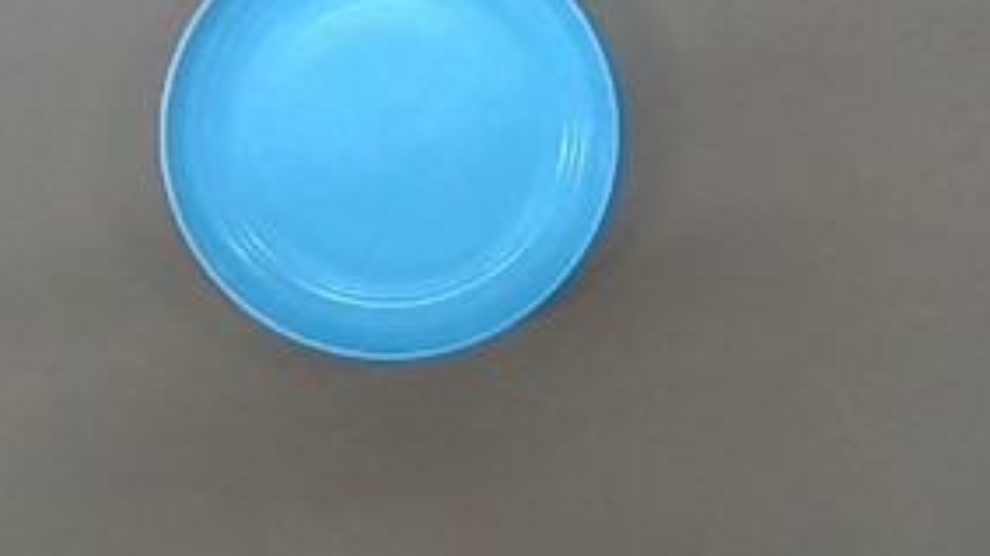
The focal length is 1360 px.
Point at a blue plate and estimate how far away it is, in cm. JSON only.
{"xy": [386, 127], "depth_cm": 60.4}
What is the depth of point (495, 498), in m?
0.643
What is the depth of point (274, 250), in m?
0.609
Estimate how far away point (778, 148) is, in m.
0.623
